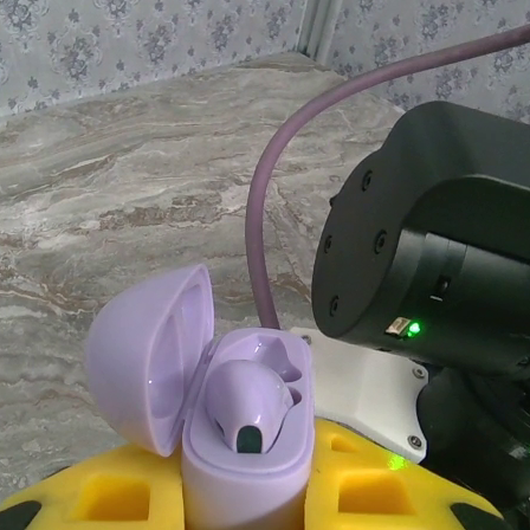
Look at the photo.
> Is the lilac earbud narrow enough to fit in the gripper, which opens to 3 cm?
yes
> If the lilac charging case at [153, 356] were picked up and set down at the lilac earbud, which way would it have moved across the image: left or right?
right
